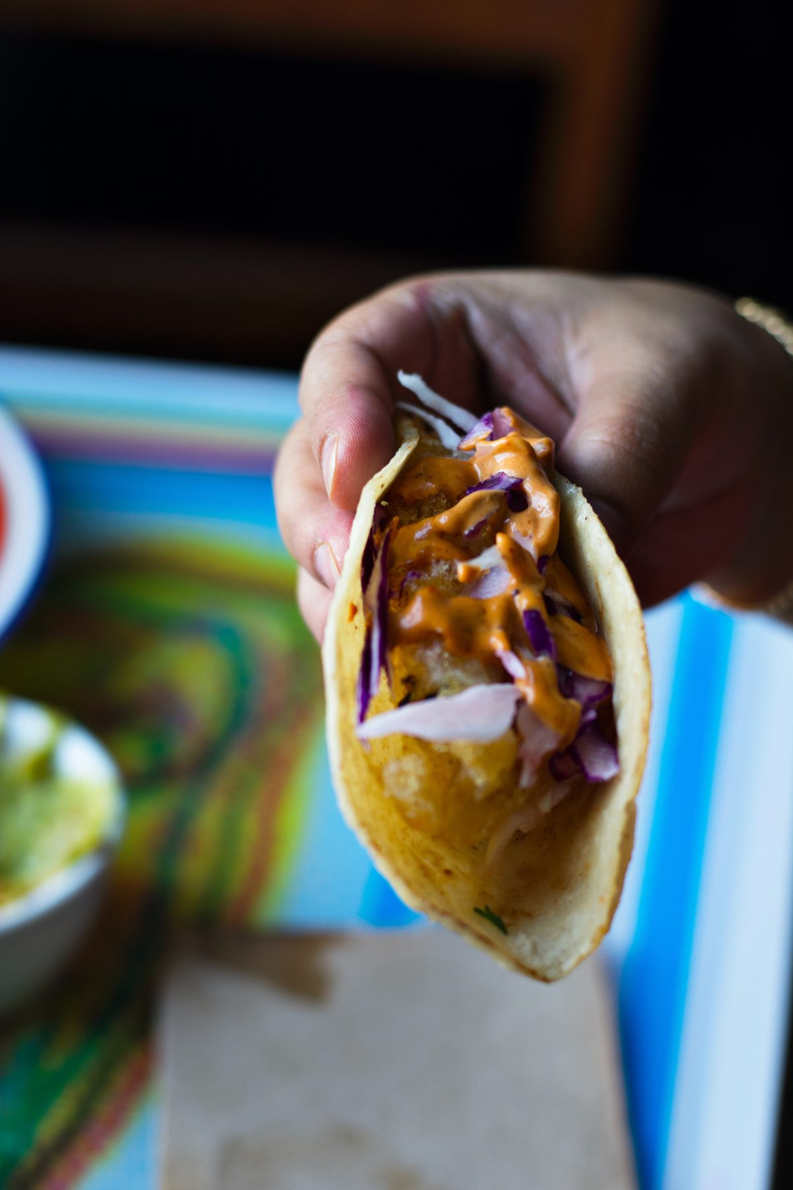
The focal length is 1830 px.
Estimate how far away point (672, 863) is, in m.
0.556
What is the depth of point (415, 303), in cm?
48.8
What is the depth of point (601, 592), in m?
0.389
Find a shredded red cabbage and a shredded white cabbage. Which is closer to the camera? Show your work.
Shredded red cabbage: pixel (586, 757), depth ≈ 37.8 cm
Shredded white cabbage: pixel (437, 401), depth ≈ 43.5 cm
Depths: 37.8 < 43.5
Closer to the camera: shredded red cabbage
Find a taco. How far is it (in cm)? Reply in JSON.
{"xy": [490, 687], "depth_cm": 36.7}
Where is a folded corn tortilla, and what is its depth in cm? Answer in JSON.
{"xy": [566, 840], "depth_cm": 39.1}
